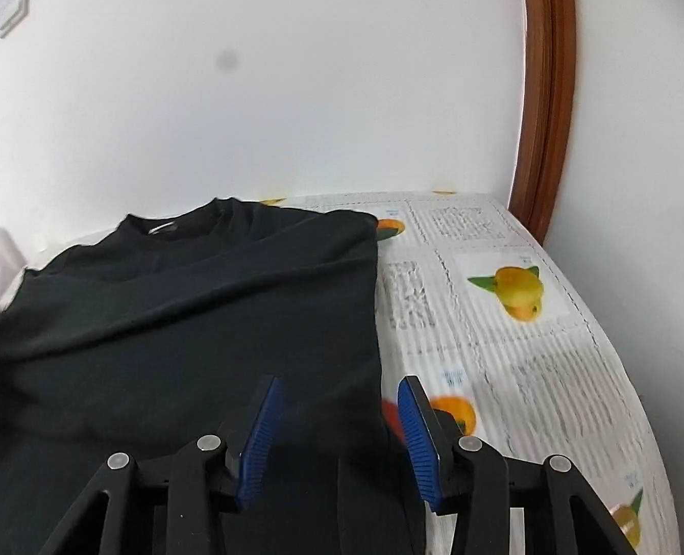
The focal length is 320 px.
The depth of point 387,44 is 12.6 in.
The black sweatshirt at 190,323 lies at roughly 9.4 in from the camera.
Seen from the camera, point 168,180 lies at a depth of 16.2 in.
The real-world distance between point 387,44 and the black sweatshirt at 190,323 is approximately 15.3 in.
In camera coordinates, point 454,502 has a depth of 2.4 in.
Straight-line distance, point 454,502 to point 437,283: 9.6 in.
